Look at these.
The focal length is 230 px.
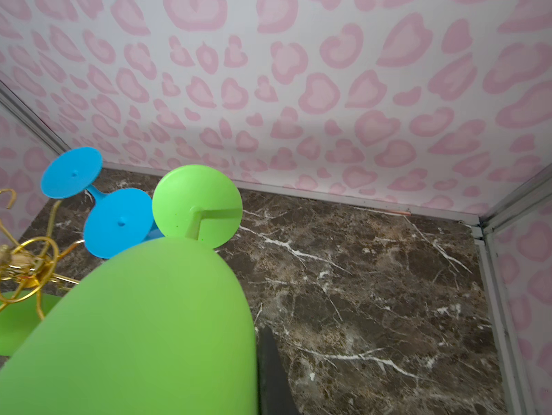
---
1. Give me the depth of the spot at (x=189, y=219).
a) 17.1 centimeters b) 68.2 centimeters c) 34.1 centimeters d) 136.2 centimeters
a
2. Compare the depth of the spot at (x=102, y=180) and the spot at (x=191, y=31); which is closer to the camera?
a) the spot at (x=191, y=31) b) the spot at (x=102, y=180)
a
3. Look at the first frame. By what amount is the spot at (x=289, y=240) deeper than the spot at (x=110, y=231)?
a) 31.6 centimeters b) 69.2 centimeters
a
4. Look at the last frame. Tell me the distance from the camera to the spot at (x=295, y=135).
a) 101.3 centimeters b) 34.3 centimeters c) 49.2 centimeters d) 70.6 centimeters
c
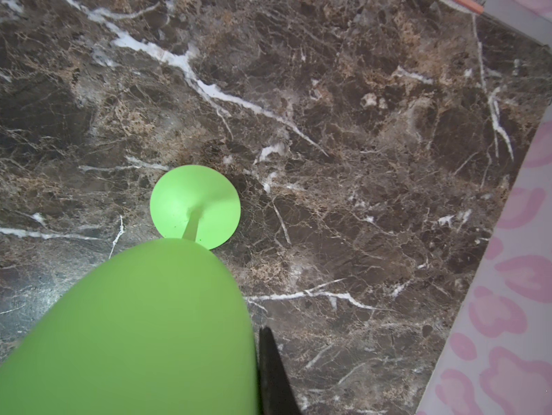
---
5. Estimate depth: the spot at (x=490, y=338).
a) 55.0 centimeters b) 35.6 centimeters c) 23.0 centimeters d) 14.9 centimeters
b
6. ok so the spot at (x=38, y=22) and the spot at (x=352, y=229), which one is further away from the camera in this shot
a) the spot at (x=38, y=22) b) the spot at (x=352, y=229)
b
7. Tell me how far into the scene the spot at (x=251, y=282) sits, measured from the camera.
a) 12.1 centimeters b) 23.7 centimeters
b
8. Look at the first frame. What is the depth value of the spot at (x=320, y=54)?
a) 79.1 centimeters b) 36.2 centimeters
b
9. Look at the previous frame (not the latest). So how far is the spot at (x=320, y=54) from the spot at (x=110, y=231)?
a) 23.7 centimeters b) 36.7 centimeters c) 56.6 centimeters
b
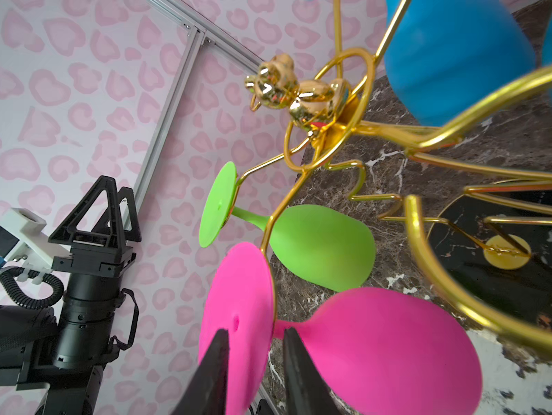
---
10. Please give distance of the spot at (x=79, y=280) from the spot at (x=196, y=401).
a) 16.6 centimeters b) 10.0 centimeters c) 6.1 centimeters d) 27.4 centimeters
d
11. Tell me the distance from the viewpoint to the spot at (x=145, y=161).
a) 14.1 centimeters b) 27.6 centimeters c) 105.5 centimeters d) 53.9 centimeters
d
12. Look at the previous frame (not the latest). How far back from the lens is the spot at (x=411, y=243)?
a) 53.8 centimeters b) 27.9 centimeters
b
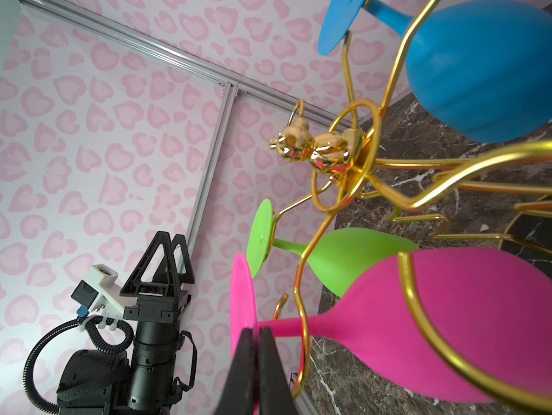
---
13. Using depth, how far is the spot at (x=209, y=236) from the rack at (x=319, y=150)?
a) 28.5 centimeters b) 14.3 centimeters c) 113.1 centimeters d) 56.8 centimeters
d
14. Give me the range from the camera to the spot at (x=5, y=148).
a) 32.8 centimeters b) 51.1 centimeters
b
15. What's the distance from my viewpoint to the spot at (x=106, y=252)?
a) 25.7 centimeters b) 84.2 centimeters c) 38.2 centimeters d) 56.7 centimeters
d
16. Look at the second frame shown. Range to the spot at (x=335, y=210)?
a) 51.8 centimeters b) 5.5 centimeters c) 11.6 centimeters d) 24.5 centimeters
d
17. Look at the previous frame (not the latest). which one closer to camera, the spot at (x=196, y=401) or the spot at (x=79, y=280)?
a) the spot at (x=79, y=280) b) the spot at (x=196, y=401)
b
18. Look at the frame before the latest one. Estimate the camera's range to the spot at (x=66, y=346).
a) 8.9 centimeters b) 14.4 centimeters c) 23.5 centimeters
c
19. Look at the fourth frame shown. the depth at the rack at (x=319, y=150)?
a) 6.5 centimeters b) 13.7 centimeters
b
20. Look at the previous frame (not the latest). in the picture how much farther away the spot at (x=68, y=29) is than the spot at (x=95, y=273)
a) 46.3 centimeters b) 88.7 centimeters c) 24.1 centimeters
c
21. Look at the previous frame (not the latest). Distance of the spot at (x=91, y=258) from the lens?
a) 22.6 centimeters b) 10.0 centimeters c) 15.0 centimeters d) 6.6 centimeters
a
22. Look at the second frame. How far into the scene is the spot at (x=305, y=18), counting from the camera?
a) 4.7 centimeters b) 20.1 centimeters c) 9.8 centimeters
b
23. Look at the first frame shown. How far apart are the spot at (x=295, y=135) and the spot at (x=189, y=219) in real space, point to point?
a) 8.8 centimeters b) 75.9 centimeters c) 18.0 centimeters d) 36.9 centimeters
d
